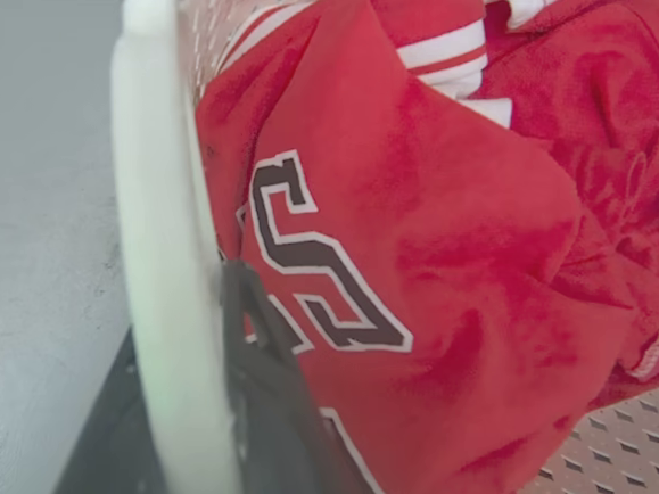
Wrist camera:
How far off is the surface at 343,52 from whoever took this picture? Give it in millimetres.
Answer: 186 mm from the camera.
What distance separates the surface at 409,277 from the camera? Give it in millimetres.
Answer: The depth is 191 mm.
Along the viewing direction, how far away is the surface at 489,214? Give it in millimetres.
Answer: That's 195 mm.
distance from camera to the surface at 468,211? Give it in millimetres.
Answer: 194 mm.
For this image, determine the depth of the surface at 306,105. Give it in millimetres.
Answer: That's 187 mm.
For this image, determine the depth of the surface at 319,143. Give it in millimetres.
Answer: It's 187 mm away.
